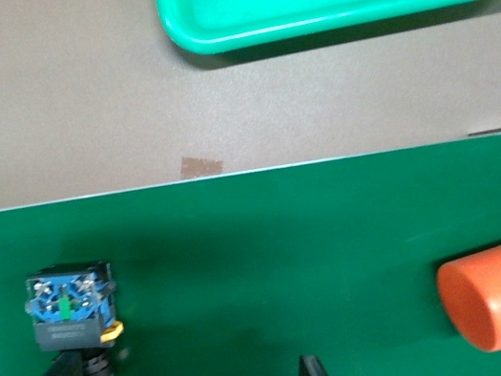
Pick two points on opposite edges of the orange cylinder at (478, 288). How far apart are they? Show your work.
True span ≈ 4.8 cm
Edges: (478, 252), (478, 347)
Span in pixels = 347 - 252 = 95 px
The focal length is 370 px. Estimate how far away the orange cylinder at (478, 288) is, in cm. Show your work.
Depth = focal length × true span / span in pixels = 370 × 4.8 / 95 = 18.7 cm
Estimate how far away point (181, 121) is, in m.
0.258
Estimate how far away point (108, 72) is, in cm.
25.4
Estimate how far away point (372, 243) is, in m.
0.198
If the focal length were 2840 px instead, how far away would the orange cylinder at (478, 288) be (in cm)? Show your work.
Depth = focal length × true span / span in pixels = 2840 × 4.8 / 95 = 143.5 cm
